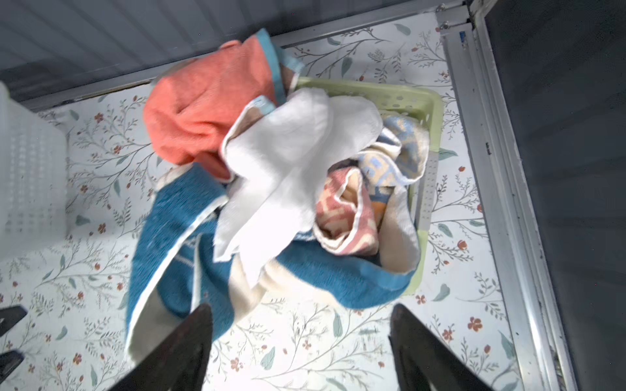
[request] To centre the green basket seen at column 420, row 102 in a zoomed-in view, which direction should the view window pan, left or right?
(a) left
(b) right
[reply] (b) right
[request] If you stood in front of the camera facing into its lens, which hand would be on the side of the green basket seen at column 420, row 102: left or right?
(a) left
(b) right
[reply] (a) left
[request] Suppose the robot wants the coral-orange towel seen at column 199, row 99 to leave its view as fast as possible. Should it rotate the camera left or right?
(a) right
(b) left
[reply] (a) right
